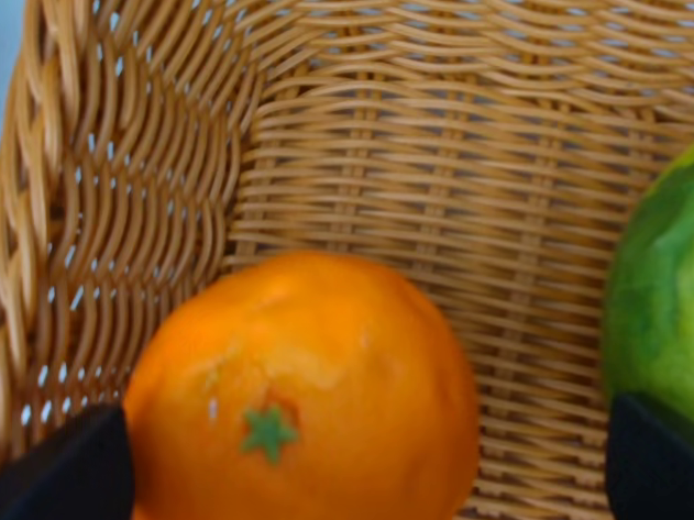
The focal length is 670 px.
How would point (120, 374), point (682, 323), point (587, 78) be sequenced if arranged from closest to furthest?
point (682, 323) < point (120, 374) < point (587, 78)

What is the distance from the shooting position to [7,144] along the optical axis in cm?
13.8

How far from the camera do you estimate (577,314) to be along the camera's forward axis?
0.202 meters

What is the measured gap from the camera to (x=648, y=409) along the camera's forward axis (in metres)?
0.106

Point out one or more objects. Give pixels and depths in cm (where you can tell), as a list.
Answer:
- orange [314, 391]
- lime [654, 316]: 14.6 cm

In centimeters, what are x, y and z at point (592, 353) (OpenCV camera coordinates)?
(7.3, 2.8, 20.0)

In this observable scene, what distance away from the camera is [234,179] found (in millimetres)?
201

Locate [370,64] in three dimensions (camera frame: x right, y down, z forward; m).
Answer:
(0.007, -0.060, 0.206)

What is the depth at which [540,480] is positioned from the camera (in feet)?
0.641

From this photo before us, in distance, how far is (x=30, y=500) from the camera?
8.8cm

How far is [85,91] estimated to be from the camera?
14.7cm

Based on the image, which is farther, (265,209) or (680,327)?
(265,209)

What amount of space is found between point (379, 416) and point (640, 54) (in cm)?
13.7

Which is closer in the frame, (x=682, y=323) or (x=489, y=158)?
(x=682, y=323)

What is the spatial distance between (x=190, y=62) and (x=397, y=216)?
0.073 meters

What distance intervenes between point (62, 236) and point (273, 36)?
93mm

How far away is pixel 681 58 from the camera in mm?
196

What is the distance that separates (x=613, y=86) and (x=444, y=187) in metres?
0.058
